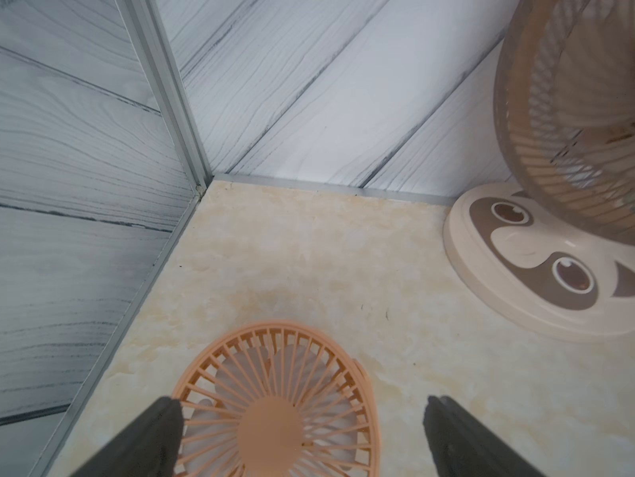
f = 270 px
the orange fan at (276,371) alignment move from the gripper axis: left by 0.8 cm, down by 5.8 cm
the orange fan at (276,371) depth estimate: 17.0 cm
